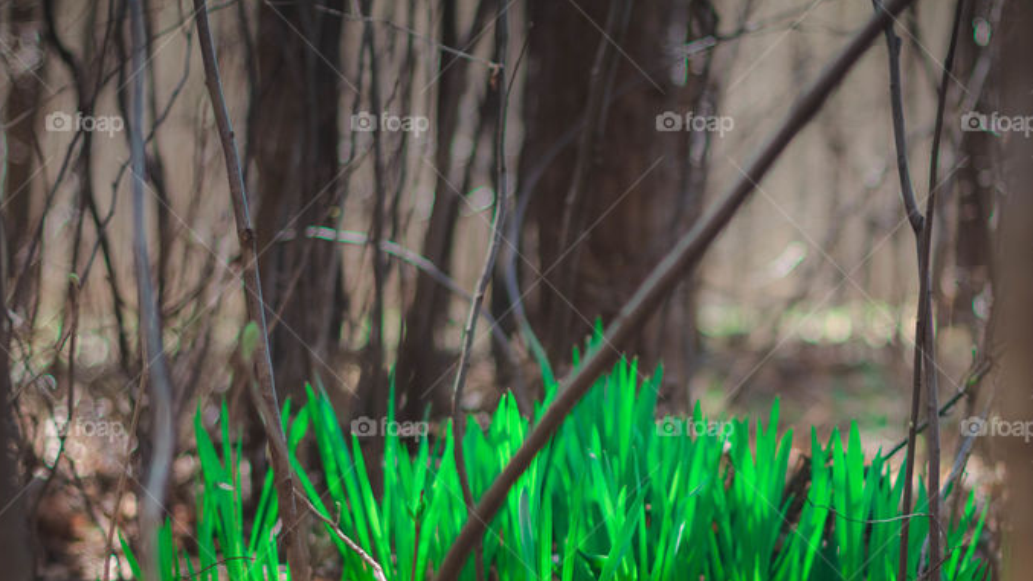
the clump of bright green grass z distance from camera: 0.982 meters
